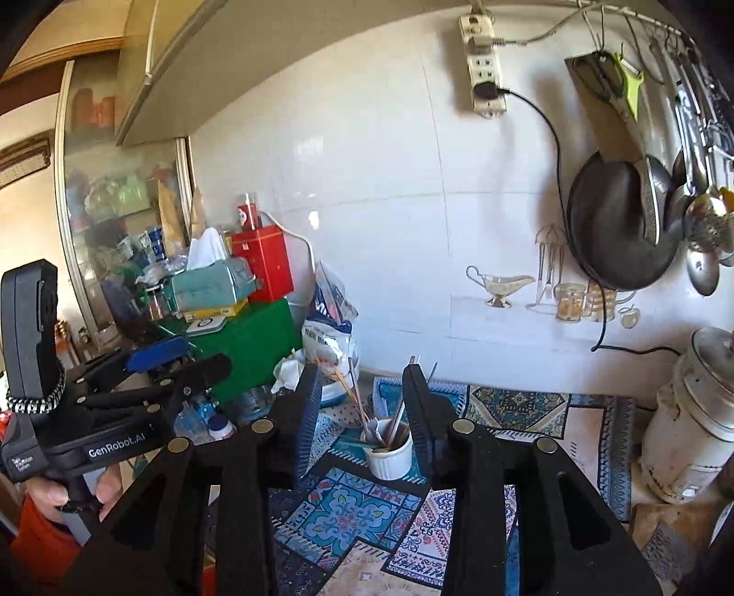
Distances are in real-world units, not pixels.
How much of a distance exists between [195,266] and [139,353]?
52.4 cm

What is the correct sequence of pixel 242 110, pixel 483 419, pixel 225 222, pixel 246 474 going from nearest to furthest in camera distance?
pixel 246 474, pixel 483 419, pixel 242 110, pixel 225 222

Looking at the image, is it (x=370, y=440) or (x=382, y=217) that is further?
(x=382, y=217)

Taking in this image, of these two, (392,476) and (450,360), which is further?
(450,360)

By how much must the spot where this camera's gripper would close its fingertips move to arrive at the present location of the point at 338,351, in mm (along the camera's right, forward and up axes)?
(-46, 482, -69)

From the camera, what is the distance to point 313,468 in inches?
19.49

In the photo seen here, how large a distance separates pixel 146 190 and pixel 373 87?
86.2 cm

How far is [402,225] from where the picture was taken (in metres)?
0.536

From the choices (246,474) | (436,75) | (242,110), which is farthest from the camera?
(242,110)

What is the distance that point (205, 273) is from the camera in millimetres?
601

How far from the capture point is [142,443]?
0.087 metres

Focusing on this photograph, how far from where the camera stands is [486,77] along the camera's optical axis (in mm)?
307

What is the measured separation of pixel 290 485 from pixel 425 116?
1.779 feet

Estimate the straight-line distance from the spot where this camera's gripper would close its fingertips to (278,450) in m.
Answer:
0.064

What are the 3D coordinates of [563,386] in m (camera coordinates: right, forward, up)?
(0.432, 0.466, -0.176)

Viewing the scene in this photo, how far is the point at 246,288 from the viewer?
0.654 metres

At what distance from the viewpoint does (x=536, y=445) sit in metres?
0.060

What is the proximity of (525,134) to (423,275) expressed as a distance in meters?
0.339

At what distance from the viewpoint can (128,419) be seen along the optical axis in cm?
8.7

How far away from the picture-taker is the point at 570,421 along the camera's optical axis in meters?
0.443

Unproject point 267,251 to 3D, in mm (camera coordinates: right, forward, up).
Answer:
(-227, 673, 130)

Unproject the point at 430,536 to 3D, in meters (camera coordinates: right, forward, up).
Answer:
(0.115, 0.327, -0.372)

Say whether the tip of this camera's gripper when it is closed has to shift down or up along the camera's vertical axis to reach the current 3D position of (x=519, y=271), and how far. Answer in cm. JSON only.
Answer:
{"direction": "up", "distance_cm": 9.4}

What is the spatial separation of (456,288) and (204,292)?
1.863 ft

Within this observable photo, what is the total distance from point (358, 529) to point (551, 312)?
0.511m

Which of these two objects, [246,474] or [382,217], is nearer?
[246,474]

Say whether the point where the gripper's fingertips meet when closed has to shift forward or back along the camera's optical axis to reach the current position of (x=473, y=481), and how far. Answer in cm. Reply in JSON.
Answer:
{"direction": "back", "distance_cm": 7.5}
